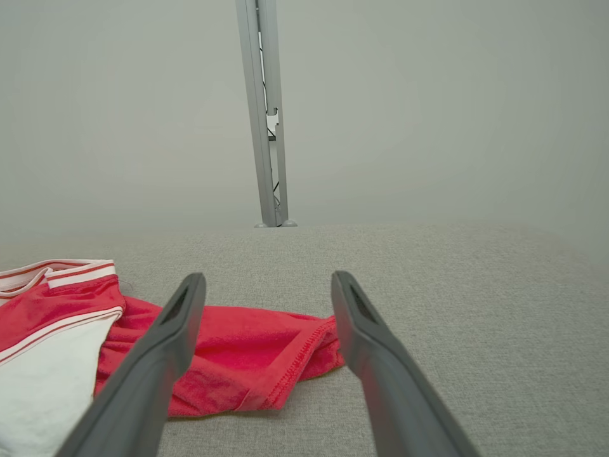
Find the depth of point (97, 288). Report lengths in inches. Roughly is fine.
11 in.
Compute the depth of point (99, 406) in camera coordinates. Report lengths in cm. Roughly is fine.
Roughly 5 cm from the viewpoint.
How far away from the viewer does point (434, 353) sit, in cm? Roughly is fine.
25 cm, roughly.
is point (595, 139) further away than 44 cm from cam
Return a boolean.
true
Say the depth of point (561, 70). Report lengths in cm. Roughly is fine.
It's 66 cm away.
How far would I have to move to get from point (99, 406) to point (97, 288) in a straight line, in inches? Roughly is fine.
Just about 11 in.
